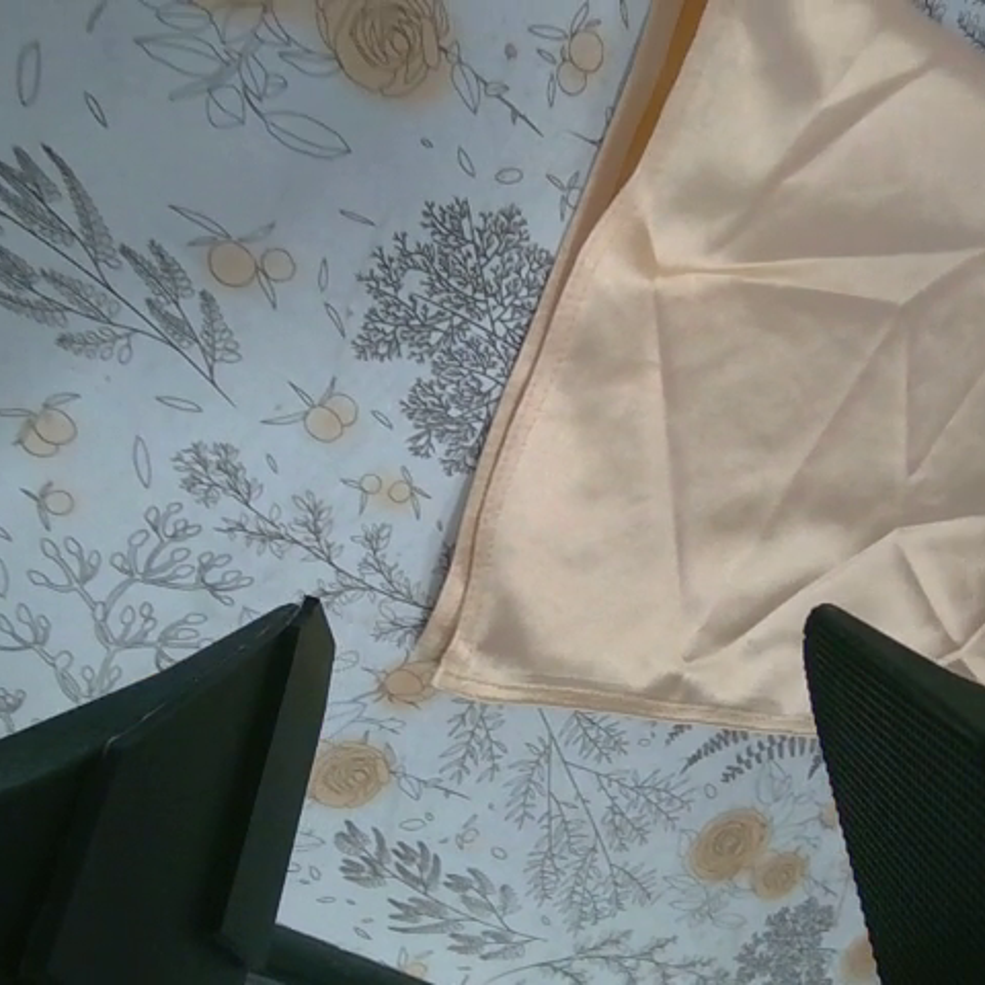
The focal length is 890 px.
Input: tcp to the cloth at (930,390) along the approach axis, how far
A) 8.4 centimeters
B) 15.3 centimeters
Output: B
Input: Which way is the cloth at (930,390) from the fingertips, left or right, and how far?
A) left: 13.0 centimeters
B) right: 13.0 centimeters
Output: B
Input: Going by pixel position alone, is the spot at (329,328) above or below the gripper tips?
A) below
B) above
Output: B
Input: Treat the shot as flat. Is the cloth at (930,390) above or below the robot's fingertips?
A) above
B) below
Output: A
